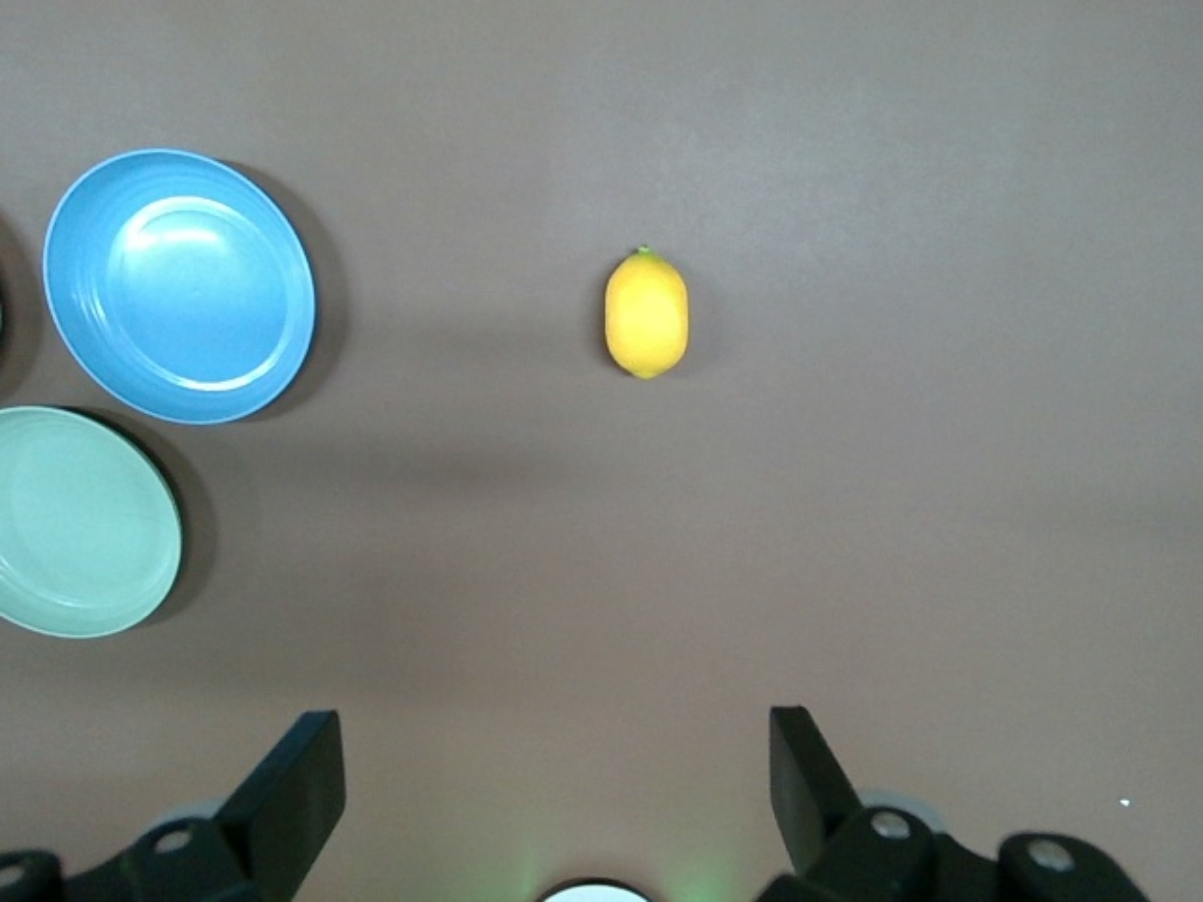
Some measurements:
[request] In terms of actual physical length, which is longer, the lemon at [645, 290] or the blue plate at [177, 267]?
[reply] blue plate
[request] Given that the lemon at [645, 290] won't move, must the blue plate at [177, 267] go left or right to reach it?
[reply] right
